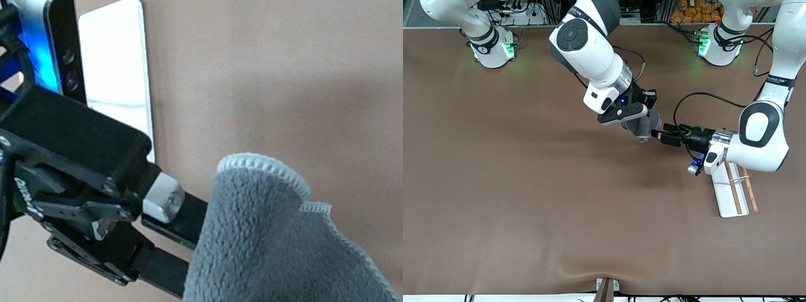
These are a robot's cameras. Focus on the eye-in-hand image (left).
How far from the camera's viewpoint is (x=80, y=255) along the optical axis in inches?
12.93

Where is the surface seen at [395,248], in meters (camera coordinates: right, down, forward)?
(0.185, 0.093, 0.415)

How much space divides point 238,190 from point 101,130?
119 millimetres

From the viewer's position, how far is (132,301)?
595 millimetres

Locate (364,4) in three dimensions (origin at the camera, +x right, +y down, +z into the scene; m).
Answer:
(0.157, -0.140, 0.440)

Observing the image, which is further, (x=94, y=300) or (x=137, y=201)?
(x=94, y=300)

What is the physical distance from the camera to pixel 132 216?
9.62 inches

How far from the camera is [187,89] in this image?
1.818 ft

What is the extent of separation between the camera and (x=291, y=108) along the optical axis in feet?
1.57

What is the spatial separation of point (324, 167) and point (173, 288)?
20.5 cm

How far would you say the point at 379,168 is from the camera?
0.43m

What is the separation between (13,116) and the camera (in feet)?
0.78

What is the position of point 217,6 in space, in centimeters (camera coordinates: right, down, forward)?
(1.9, -16.3, 53.4)

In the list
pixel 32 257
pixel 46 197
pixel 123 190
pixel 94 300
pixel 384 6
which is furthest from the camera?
pixel 32 257

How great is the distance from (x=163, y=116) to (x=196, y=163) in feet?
0.25

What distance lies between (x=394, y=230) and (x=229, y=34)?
0.28 m

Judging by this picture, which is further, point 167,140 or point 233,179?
point 167,140

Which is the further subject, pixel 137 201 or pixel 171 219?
pixel 171 219

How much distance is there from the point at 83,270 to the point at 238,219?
1.835 feet

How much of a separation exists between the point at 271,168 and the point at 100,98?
513 millimetres

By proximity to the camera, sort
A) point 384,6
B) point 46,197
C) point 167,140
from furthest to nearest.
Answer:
point 167,140 > point 384,6 > point 46,197

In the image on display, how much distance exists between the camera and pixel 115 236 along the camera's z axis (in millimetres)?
334

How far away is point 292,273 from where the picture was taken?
0.17 m
